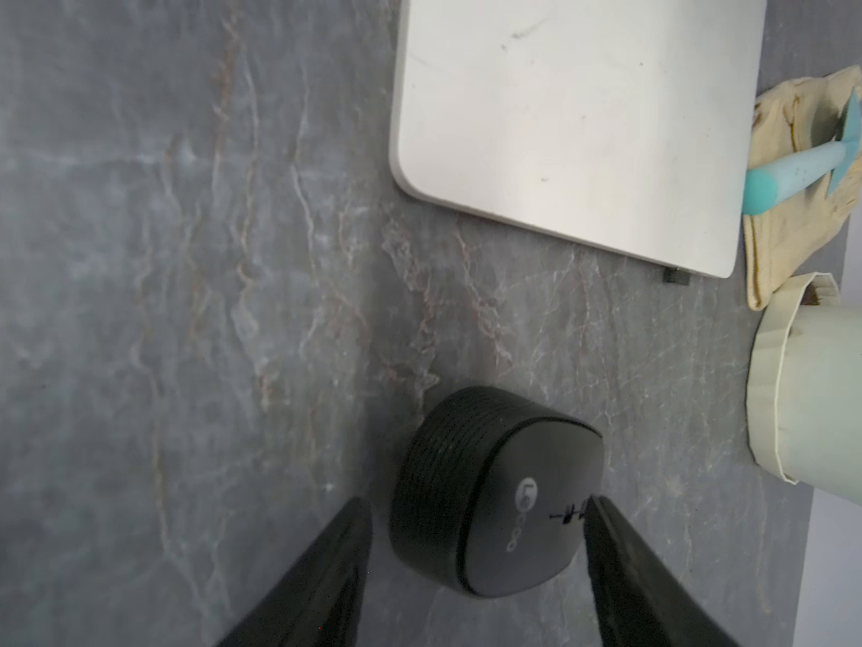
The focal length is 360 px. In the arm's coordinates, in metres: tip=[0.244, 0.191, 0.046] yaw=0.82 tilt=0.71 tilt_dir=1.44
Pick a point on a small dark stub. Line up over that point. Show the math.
Small dark stub: at (676, 276)
Going straight down, the gripper lands at: (474, 519)
Offset right in the image ≈ 0.148 m
Offset up in the image ≈ 0.063 m
Image right, in the arm's axes = (cos(yaw), sin(yaw)) = (cos(0.82), sin(0.82)) = (0.682, 0.731)
Image up, in the arm's axes = (-sin(yaw), cos(yaw)) = (-0.731, 0.682)
Move = offset right × image right + offset up × image up = 0.148 × (0.682, 0.731) + 0.063 × (-0.731, 0.682) = (0.055, 0.151) m
New position = tip + move = (0.244, 0.191) + (0.055, 0.151) = (0.299, 0.342) m
Distance to move = √(0.055² + 0.151²) = 0.161 m
Lined up to begin with (within 0.02 m)? 0.161 ≥ 0.02, so no
